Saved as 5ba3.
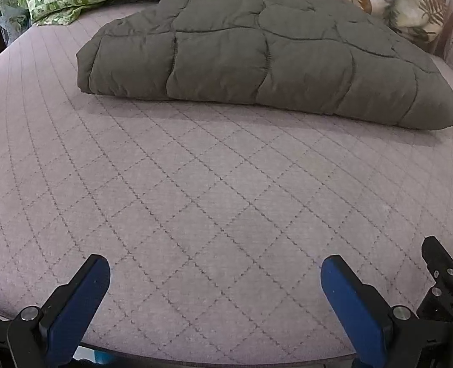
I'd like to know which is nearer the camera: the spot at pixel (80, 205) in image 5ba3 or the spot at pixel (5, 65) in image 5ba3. The spot at pixel (80, 205) in image 5ba3.
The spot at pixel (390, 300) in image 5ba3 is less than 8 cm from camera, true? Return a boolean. False
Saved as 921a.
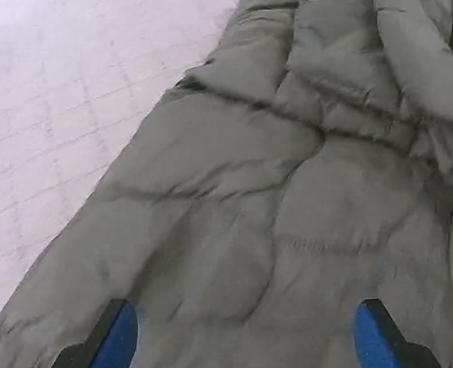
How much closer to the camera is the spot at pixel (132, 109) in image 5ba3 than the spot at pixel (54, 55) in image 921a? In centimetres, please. 5.5 cm.
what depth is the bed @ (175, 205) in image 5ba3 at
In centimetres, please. 21.4 cm.
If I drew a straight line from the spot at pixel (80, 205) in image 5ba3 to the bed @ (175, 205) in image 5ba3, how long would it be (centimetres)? 8.6 cm.
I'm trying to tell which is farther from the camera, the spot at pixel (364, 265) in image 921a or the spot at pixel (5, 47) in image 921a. The spot at pixel (5, 47) in image 921a.
